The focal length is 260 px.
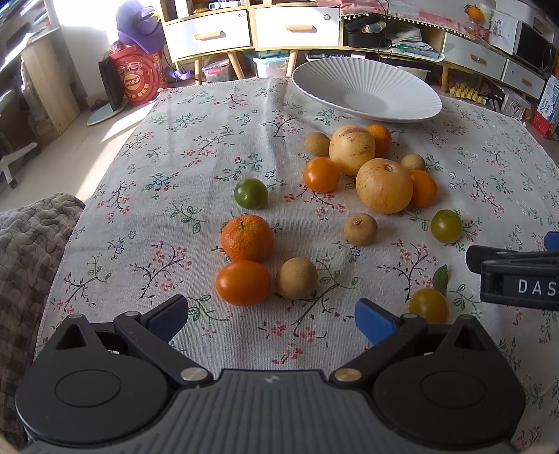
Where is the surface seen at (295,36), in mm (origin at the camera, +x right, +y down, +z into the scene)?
(101, -867, 866)

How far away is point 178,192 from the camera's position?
234mm

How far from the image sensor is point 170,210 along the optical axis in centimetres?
22.0

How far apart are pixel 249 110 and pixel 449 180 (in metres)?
0.254

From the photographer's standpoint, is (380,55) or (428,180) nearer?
(428,180)

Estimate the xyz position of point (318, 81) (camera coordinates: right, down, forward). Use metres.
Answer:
(0.068, -0.226, 0.322)

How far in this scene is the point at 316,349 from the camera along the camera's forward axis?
153mm

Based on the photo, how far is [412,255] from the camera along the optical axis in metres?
0.186

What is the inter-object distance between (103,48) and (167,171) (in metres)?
1.575

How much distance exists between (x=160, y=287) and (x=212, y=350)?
0.211 feet

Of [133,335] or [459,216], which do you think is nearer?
[133,335]

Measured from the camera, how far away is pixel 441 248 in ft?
0.615

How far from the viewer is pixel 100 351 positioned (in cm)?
6.1

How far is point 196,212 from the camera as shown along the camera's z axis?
8.57 inches

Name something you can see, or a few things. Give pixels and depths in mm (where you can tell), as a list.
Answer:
- floral tablecloth (195, 147): 277 mm
- quilted blanket (24, 251)
- green tomato (251, 192): 205 mm
- yellow tomato (428, 306): 141 mm
- orange tomato (242, 283): 158 mm
- tan longan (296, 278): 161 mm

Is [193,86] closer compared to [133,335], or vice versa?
[133,335]

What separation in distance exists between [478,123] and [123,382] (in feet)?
1.705

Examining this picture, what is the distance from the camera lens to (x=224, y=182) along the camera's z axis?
23.8 centimetres
